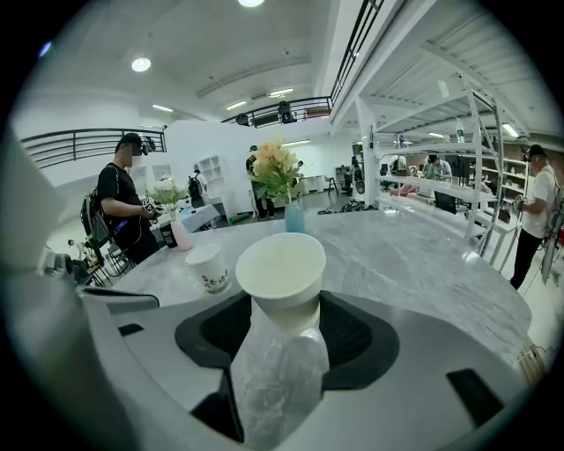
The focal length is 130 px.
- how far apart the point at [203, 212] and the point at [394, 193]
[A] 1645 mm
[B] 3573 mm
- [B] 3573 mm
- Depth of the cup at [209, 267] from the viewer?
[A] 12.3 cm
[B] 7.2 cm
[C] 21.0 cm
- [C] 21.0 cm
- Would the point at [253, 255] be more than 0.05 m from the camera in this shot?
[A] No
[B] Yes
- [B] Yes
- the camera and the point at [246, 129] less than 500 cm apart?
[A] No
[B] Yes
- [B] Yes
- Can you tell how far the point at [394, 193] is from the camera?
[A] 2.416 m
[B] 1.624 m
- [A] 2.416 m
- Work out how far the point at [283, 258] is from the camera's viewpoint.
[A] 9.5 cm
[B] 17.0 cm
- [A] 9.5 cm
